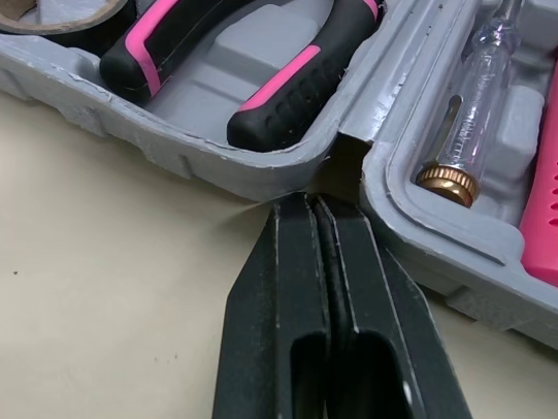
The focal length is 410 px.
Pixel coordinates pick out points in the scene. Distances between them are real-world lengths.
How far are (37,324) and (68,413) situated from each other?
20 millimetres

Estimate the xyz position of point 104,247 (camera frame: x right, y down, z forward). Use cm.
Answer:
(-4.1, 0.9, 9.4)

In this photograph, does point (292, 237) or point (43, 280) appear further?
point (43, 280)

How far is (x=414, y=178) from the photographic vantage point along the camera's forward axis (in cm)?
8.7

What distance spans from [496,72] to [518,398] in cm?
8.2

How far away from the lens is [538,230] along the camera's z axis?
3.18 inches

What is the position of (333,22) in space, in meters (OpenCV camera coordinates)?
(0.014, -0.049, 0.106)

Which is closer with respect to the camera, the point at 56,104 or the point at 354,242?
the point at 354,242

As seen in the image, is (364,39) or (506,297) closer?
(506,297)

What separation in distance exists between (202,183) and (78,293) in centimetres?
3.8

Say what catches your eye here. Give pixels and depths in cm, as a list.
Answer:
- tester screwdriver [468, 106]: 10.0 cm
- pliers [306, 87]: 9.4 cm

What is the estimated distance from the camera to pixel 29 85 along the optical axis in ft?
0.33

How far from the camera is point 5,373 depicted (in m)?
0.08

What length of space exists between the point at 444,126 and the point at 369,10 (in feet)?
0.13

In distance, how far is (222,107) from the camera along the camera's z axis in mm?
108

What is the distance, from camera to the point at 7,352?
0.08 metres

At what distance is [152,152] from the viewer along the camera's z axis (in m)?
0.10

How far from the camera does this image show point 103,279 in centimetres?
9.1
